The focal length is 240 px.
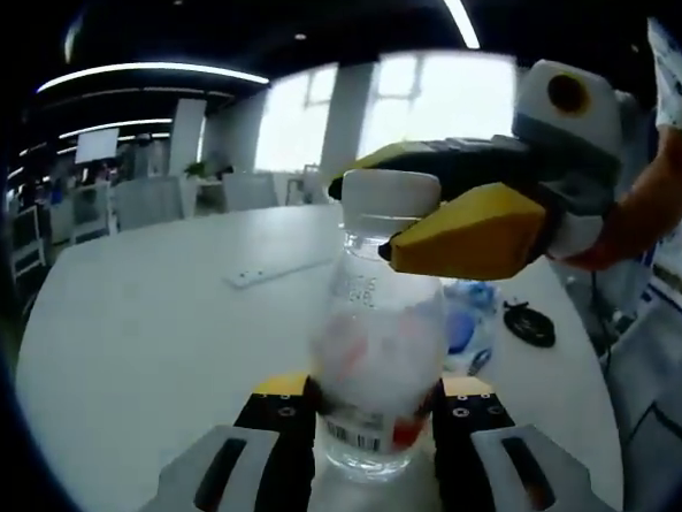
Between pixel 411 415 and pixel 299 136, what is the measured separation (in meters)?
3.876

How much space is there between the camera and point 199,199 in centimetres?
376.2

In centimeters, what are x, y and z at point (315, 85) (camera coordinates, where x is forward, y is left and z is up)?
(303.4, 44.8, 257.2)

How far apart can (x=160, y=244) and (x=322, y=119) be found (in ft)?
10.567

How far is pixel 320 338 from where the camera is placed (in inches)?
3.56

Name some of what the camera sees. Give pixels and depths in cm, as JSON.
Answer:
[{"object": "white cap", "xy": [383, 200], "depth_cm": 7.5}]

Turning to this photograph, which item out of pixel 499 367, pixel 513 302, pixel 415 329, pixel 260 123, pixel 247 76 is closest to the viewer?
pixel 415 329

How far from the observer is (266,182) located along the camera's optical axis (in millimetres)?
1628

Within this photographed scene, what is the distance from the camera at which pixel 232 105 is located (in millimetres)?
4219

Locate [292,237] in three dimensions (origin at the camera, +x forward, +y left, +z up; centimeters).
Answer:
(64.9, 13.0, 5.0)

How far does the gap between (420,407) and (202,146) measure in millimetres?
6230

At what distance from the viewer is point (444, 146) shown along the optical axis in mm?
105

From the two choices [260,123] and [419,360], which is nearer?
[419,360]

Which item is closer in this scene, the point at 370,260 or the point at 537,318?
the point at 370,260

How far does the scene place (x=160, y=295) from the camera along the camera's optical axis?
0.988ft

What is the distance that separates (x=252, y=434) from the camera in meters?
0.058

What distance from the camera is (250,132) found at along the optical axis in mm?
3999

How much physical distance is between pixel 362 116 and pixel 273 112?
1.901 meters
